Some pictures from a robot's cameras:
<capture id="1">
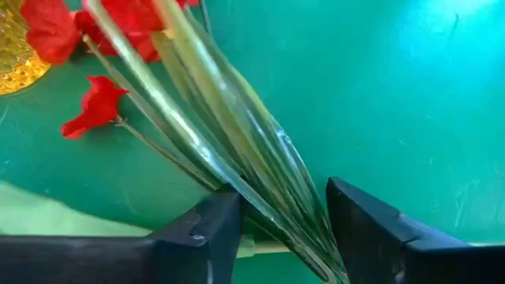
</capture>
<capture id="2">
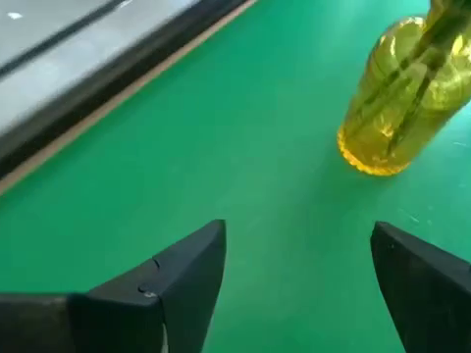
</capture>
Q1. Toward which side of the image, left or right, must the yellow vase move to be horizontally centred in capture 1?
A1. right

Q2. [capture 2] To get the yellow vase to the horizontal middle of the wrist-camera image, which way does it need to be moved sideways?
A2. left

